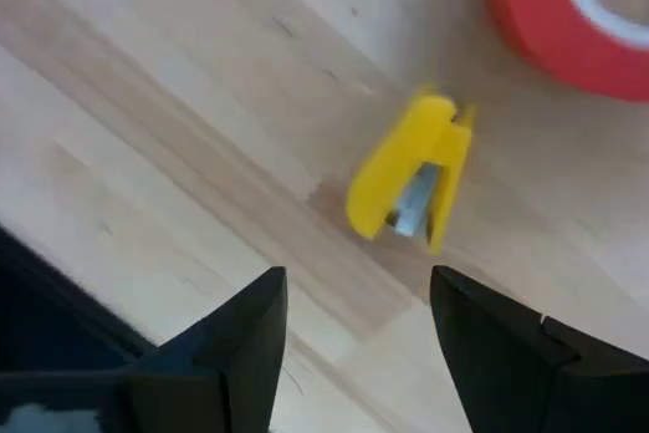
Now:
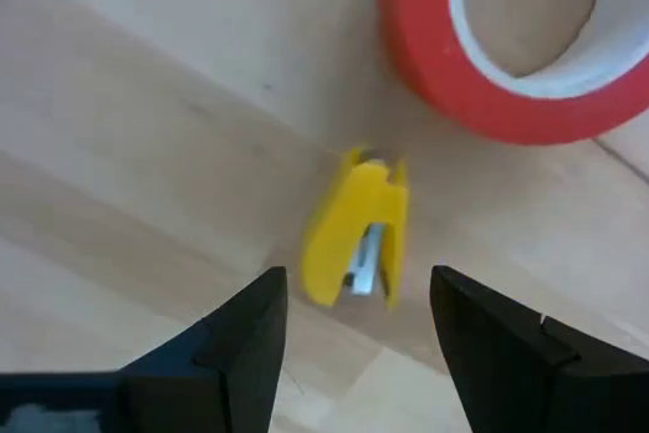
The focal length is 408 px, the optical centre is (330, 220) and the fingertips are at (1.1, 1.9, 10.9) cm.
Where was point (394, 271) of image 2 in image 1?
[440, 217]
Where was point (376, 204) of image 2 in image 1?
[434, 143]
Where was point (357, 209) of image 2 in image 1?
[413, 145]
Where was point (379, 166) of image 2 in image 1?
[446, 102]
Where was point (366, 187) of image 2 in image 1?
[427, 123]
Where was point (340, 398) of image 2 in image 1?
[365, 342]
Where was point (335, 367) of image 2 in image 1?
[364, 309]
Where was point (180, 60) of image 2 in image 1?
out of view
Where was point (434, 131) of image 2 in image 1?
[516, 80]
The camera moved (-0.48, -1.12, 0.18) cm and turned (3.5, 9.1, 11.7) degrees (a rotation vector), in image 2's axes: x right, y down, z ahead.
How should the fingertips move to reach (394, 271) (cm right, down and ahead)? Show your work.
In image 1: (440, 217)
Lens distortion: small
Corrected for the turn = (440, 217) rotated by (-3.5, -9.1, -11.7) degrees = (373, 226)
Shift in y = 226 - 271 = -45 px
Pixels from centre = 226 - 220 = 6 px
Depth = (focal length * move down - pixels from centre * move ahead) / shift = (408 * (-1.12) - 6 * 0.18) / (-45) = (-456.96 - 1.08) / (-45) = -458.04 / (-45) = 10.2 cm
Right of the camera = (x - centre x) * depth / focal length = (394 - 330) * 10.2 / 408 = 1.6 cm
Down from the camera = (y - centre y) * depth / focal length = (271 - 220) * 10.2 / 408 = 1.3 cm
Offset = (right, down, depth) - fingertips = (1.6, 1.3, 10.2) - (1.1, 1.9, 10.9) = (0.5, -0.6, -0.7) cm
Between the fingers? yes
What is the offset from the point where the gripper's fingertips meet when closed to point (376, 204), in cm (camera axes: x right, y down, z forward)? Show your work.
In image 1: (434, 143)
Lens distortion: small
Corrected for the turn = (434, 143) rotated by (-3.5, -9.1, -11.7) degrees = (352, 158)
Shift in y = 158 - 204 = -46 px
Pixels from centre = 158 - 220 = -62 px
Depth = (focal length * move down - pixels from centre * move ahead) / shift = (408 * (-1.12) - (-62) * 0.18) / (-46) = (-456.96 - (-11.16)) / (-46) = -445.8 / (-46) = 9.7 cm
Right of the camera = (x - centre x) * depth / focal length = (376 - 330) * 9.7 / 408 = 1.1 cm
Down from the camera = (y - centre y) * depth / focal length = (204 - 220) * 9.7 / 408 = -0.4 cm
Offset = (right, down, depth) - fingertips = (1.1, -0.4, 9.7) - (1.1, 1.9, 10.9) = (0.0, -2.3, -1.2) cm
Between the fingers? no
